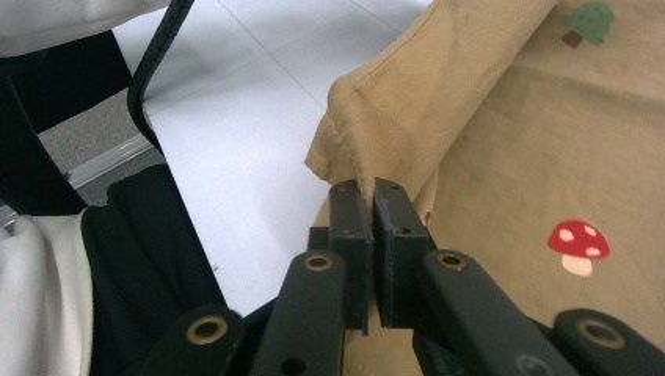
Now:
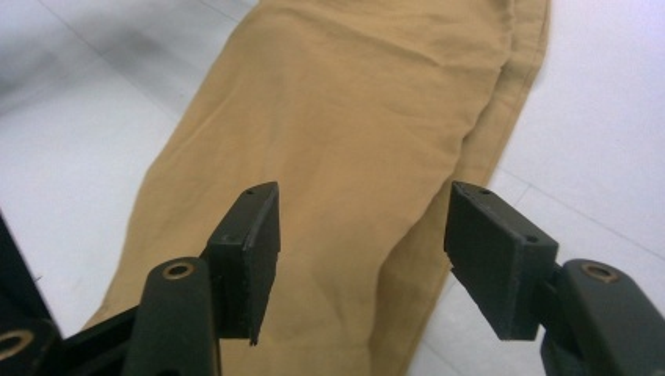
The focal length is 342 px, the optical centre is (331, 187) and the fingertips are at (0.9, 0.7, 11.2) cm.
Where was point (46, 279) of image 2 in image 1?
[223, 273]
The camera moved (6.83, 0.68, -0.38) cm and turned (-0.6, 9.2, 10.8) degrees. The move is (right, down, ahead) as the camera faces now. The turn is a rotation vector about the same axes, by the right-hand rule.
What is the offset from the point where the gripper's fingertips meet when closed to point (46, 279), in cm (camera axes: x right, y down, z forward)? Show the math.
Same point in image 1: (223, 273)
Lens distortion: small
Corrected for the turn = (223, 273) rotated by (0.6, -9.2, -10.8) degrees = (179, 300)
Disparity in x = 179 - 46 = 133 px
Pixels from centre = 179 - 331 = -152 px
Depth = (focal length · move right - pixels from centre · move ahead) / disparity = (342 · 6.83 - (-152) · (-0.38)) / 133 = (2335.86 - 57.76) / 133 = 2278.1 / 133 = 17.1 cm
Right of the camera ≈ -14.4 cm
Down from the camera ≈ 4.7 cm
Offset = (right, down, depth) - fingertips = (-14.4, 4.7, 17.1) - (0.9, 0.7, 11.2) = (-15.3, 4.0, 5.9) cm
Between the fingers? no
